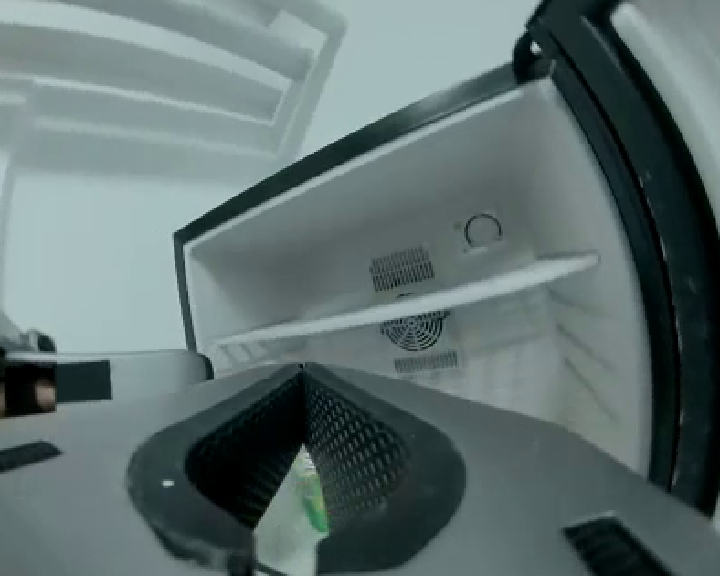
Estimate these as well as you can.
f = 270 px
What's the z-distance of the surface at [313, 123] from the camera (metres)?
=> About 0.879 m from the camera.
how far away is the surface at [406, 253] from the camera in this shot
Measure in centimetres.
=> Roughly 39.3 cm from the viewpoint.
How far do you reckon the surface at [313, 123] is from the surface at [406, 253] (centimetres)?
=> About 76.5 cm.
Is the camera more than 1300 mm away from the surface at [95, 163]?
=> No
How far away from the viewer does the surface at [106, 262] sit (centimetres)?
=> That's 54.0 cm.
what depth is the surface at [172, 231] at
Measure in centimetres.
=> Approximately 69.3 cm.
